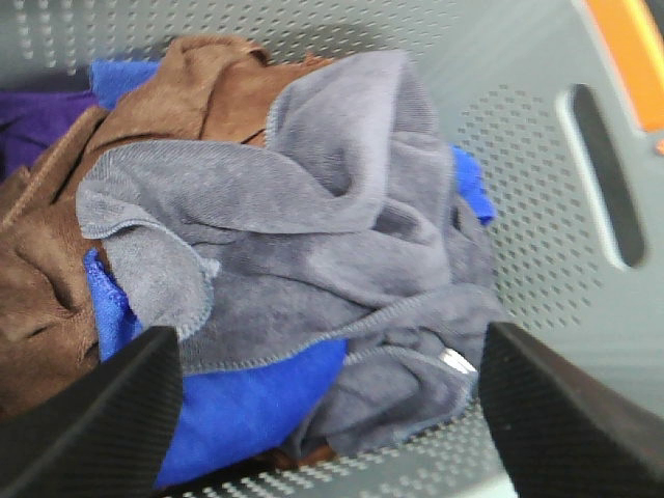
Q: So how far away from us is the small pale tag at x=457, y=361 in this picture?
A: 0.325 m or so.
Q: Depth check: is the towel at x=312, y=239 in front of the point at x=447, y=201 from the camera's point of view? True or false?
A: True
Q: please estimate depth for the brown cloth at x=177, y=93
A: Approximately 0.280 m.
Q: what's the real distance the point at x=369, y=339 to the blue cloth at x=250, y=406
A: It's about 0.082 m.
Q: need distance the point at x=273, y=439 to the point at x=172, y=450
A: About 0.051 m.
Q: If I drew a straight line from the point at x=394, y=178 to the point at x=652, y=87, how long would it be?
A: Approximately 0.149 m.
